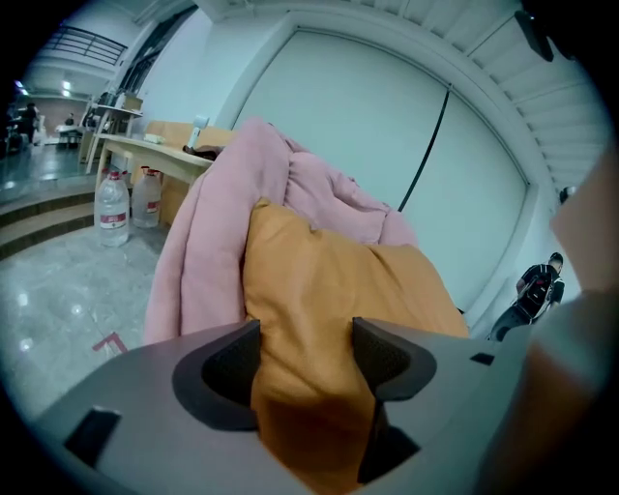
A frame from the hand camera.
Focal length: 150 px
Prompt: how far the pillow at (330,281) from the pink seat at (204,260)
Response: 10.3 cm

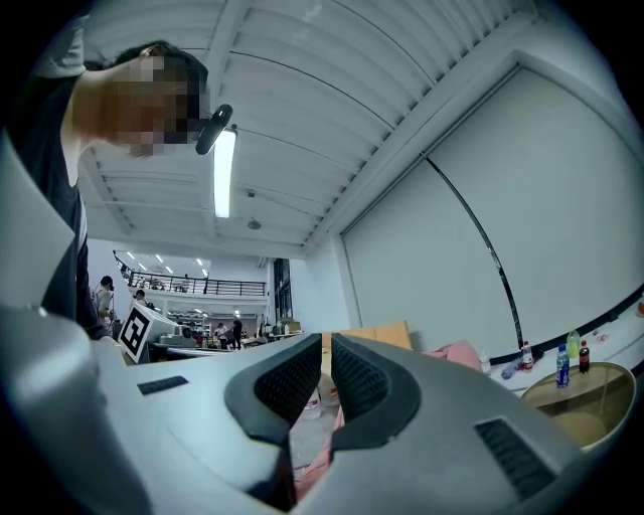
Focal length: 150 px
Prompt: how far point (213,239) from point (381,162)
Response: 309.6 cm

